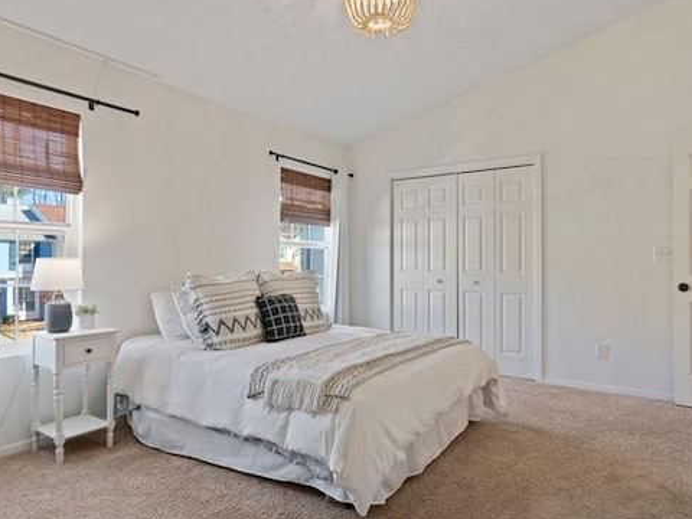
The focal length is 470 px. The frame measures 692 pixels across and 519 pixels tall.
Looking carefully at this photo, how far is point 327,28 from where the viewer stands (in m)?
3.34

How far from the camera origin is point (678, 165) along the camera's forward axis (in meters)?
3.55

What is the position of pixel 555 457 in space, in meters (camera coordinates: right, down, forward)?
(1.19, 1.12, 2.59)

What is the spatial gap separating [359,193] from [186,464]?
3.57m

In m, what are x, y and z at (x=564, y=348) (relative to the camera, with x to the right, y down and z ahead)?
(1.96, 0.80, 4.13)

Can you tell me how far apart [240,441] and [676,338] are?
3.31 m

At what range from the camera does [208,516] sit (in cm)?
205

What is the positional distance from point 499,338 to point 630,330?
44.4 inches

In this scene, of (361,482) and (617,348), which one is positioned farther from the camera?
(617,348)

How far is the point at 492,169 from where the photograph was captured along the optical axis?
4523 mm

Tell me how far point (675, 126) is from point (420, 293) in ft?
8.84

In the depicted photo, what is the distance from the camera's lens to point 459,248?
15.5 ft

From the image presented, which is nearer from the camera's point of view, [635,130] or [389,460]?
[389,460]

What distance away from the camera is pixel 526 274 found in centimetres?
435

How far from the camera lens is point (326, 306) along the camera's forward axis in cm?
525

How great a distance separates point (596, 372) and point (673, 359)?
23.8 inches

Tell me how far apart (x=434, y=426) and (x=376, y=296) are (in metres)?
2.78

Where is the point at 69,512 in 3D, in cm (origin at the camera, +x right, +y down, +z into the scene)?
(-121, 111, 210)

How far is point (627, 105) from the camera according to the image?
12.6 ft

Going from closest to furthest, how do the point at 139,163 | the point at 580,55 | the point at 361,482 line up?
the point at 361,482
the point at 139,163
the point at 580,55

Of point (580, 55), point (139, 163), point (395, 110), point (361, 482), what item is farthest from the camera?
point (395, 110)

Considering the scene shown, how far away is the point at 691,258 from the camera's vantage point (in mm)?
3492
